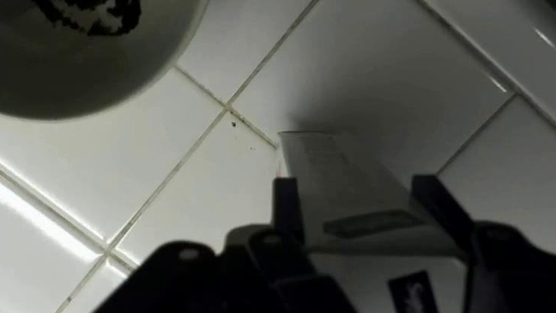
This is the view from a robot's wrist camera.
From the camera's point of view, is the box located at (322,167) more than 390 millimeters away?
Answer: no
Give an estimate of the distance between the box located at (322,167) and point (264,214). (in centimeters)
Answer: 10.8 centimeters
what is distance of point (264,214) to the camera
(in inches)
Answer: 12.2 inches
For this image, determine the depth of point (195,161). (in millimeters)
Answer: 302 millimeters
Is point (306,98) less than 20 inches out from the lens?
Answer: yes
